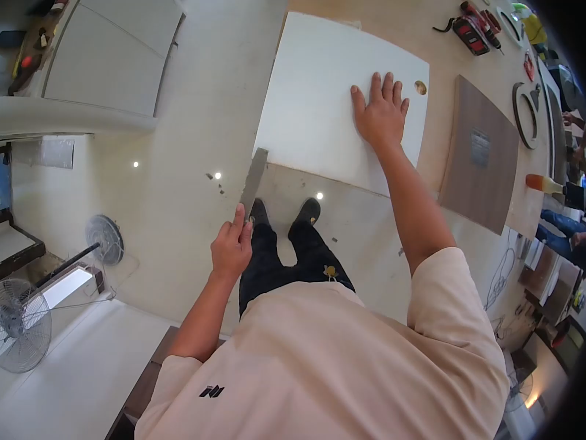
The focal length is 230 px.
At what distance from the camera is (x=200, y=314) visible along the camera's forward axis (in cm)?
36.7

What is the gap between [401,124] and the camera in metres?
0.380

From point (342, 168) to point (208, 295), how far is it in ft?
1.169

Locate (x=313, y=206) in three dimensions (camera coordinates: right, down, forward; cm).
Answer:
(11.3, -7.2, 121.7)

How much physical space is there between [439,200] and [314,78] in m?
0.398

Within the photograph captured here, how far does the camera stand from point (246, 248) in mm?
438

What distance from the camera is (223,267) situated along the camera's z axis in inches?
16.37

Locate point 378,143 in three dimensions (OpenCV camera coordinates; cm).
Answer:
(15.8, -13.6, 37.3)

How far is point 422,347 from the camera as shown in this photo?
7.41 inches

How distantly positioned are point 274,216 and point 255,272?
23.44 inches

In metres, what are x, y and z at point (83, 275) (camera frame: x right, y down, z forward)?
(-1.571, 0.432, 1.122)

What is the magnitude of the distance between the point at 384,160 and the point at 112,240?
5.404ft

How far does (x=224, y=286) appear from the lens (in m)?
0.409

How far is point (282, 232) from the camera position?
1237mm

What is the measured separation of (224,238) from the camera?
41.6cm

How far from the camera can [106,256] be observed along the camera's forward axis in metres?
1.210

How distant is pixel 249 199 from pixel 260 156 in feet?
0.285

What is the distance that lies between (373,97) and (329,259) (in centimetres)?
55.3
